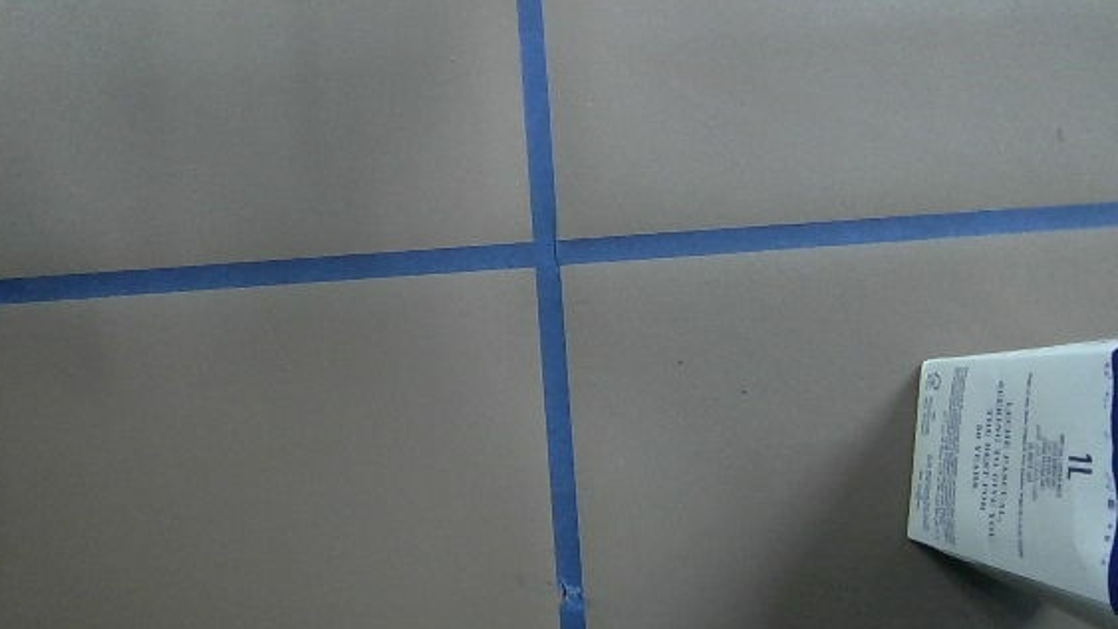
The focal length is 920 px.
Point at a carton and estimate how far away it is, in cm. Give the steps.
Location: (1013, 425)
Endpoints: (1012, 352), (1012, 576)
Span in the image = 576 − 352 = 224 px
Physical span ≈ 7.1 cm
Depth = focal length × physical span / span in the image = 920 × 7.1 / 224 = 29.2 cm
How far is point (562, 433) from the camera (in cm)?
35.9
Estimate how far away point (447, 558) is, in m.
0.358
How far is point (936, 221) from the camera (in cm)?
36.0
